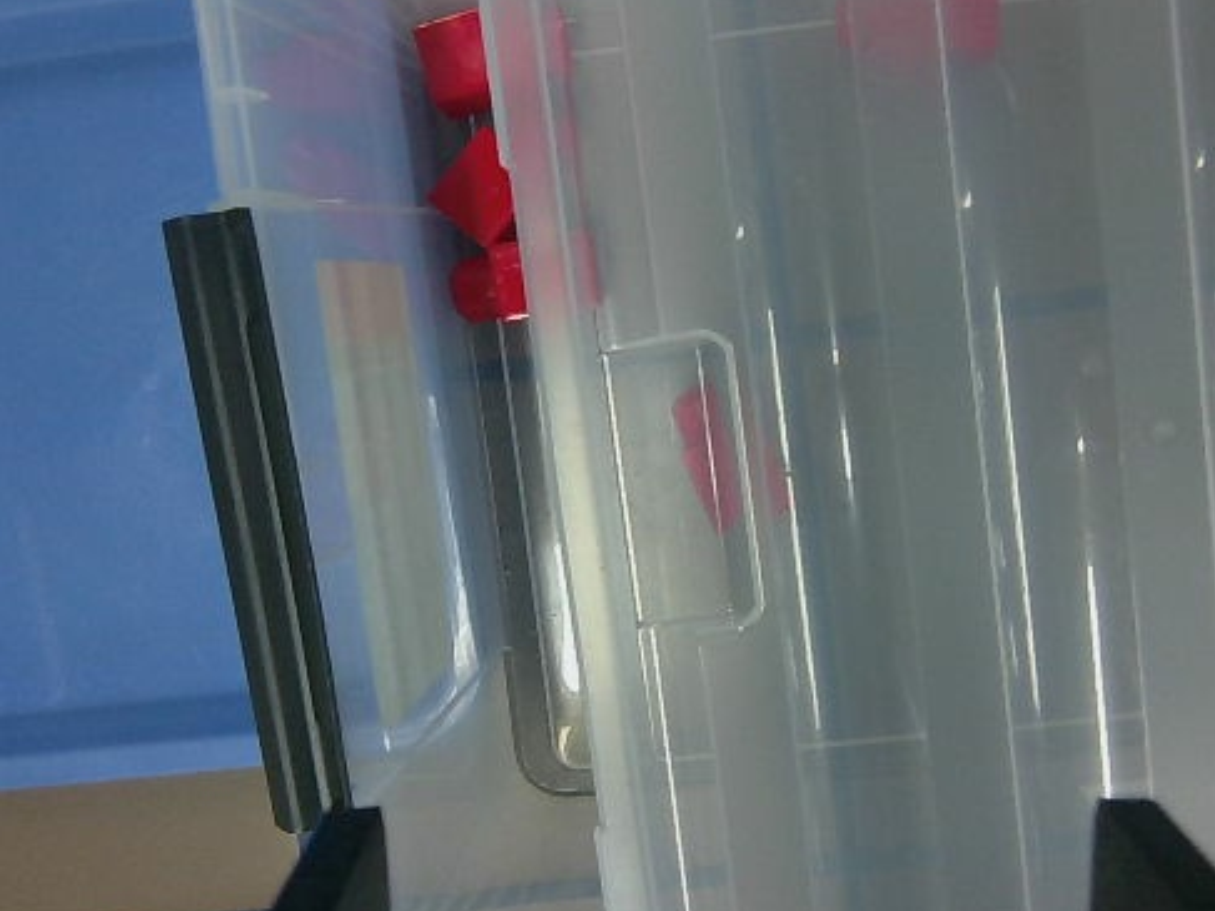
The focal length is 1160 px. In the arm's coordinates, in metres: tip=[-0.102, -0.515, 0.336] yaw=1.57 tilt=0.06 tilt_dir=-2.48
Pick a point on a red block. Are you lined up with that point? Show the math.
Red block: pixel (450, 46)
Where the gripper would land: (705, 491)
Gap right in the picture ≈ -0.095 m
Gap up in the picture ≈ 0.179 m
Picture right, in the arm's axes = (cos(yaw), sin(yaw)) = (cos(1.57), sin(1.57)) = (0.001, 1.000)
Picture up, in the arm's axes = (-sin(yaw), cos(yaw)) = (-1.000, 0.001)
Move = gap right * picture right + gap up * picture up = -0.095 * (0.001, 1.000) + 0.179 * (-1.000, 0.001) = (-0.179, -0.095) m
New position = tip + move = (-0.102, -0.515) + (-0.179, -0.095) = (-0.281, -0.610) m
Distance to move = sqrt((-0.179)^2 + (-0.095)^2) = 0.203 m
Lined up (within 0.02 m)? 0.203 >= 0.02, so no
